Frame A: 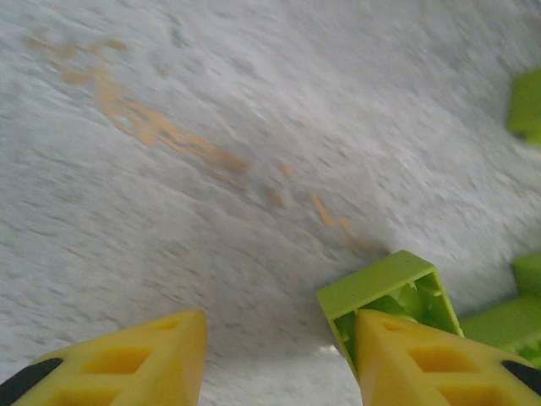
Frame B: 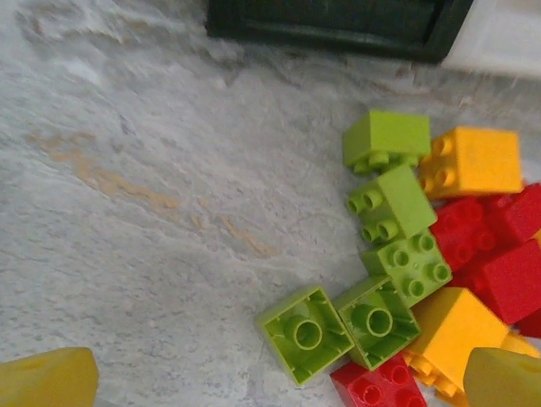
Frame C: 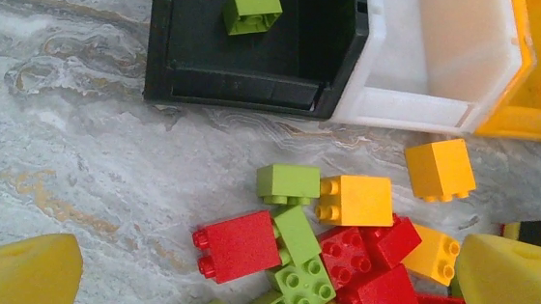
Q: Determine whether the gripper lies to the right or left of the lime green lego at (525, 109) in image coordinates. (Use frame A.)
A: Left
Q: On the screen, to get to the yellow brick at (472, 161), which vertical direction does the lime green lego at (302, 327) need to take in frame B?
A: Up
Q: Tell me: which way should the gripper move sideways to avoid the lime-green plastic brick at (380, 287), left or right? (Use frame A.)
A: Left
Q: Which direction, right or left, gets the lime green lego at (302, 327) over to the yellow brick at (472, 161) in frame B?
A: Right
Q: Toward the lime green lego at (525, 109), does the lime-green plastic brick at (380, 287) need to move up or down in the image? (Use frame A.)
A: Up
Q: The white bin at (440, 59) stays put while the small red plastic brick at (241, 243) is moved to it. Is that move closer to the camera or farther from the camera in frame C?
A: Farther
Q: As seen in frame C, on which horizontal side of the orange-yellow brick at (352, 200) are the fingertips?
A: Left
